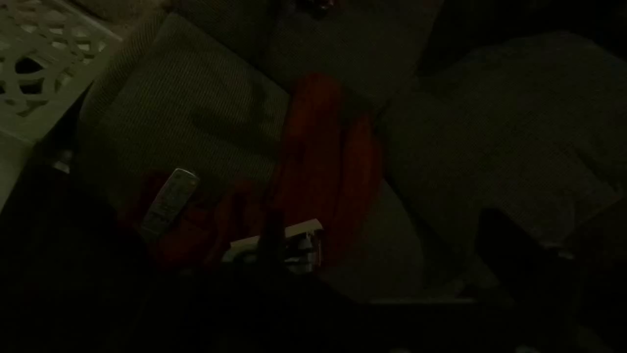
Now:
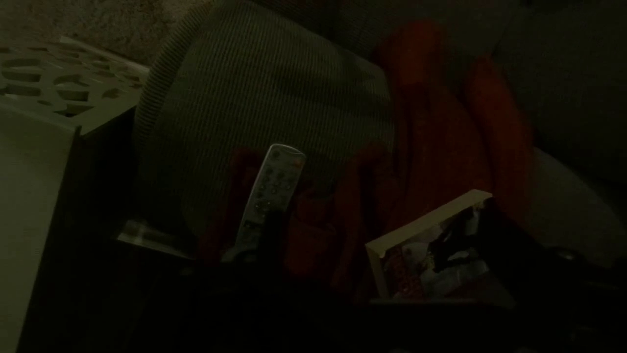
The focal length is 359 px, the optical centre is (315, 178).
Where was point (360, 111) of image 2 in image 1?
[252, 148]
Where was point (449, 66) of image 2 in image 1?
[346, 110]
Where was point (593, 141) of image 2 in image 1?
[419, 195]
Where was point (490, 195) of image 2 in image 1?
[320, 227]
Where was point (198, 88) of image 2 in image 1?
[131, 113]
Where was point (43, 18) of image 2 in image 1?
out of view
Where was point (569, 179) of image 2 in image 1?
[399, 215]
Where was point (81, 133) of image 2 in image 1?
[38, 142]
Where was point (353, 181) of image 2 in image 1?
[228, 204]
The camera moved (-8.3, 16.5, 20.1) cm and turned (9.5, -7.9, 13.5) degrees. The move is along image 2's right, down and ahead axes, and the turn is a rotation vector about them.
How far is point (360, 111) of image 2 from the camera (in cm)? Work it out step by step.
In image 1: (252, 148)
Lens distortion: small
Without the rotation = (252, 148) rotated by (-9.5, 7.9, -13.5) degrees = (303, 217)
Shift in y = 217 − 111 = 106 px
Pixels from centre = 217 − 178 = 39 px
Depth = (focal length × move down − pixels from centre × move ahead) / shift = (359 × 16.5 − 39 × 20.1) / 106 = (5923.5 − 783.9) / 106 = 5139.6 / 106 = 48.5 cm
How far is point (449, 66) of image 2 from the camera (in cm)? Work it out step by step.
In image 1: (346, 110)
Lens distortion: small
Without the rotation = (346, 110) rotated by (-9.5, 7.9, -13.5) degrees = (385, 158)
Shift in y = 158 − 66 = 92 px
Pixels from centre = 158 − 178 = -20 px
Depth = (focal length × move down − pixels from centre × move ahead) / shift = (359 × 16.5 − (-20) × 20.1) / 92 = (5923.5 − (-402)) / 92 = 6325.5 / 92 = 68.8 cm
